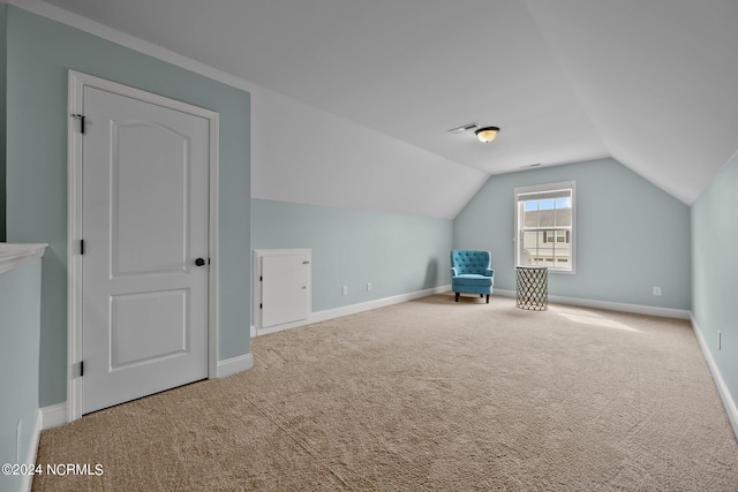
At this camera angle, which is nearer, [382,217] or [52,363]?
[52,363]

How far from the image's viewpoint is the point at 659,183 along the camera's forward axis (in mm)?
4535

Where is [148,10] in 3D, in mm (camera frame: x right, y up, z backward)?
(-1339, 1426, -1968)

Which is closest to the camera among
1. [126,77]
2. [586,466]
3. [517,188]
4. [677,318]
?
[586,466]

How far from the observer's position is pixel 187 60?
2.48 metres

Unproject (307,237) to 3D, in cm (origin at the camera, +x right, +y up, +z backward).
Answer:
(-84, 11, -443)

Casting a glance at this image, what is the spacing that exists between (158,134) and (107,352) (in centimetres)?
153

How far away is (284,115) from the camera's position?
3.30 metres

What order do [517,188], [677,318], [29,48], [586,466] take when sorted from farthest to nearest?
[517,188]
[677,318]
[29,48]
[586,466]

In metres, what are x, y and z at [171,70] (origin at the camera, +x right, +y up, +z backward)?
(-1.46, 1.29, -2.39)

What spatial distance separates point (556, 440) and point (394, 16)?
263cm

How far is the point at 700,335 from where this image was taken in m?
3.53

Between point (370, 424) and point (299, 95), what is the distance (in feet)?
9.33

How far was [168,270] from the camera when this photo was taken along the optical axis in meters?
2.39

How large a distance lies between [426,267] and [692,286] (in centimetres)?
388

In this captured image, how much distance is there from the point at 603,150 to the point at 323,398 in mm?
5191

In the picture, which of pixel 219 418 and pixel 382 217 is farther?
pixel 382 217

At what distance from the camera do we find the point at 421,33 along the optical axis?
7.07ft

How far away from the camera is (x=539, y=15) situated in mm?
1915

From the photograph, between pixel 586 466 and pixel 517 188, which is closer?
pixel 586 466

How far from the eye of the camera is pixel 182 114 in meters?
2.44

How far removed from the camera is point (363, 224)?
5234 millimetres

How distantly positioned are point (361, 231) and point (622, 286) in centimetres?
420
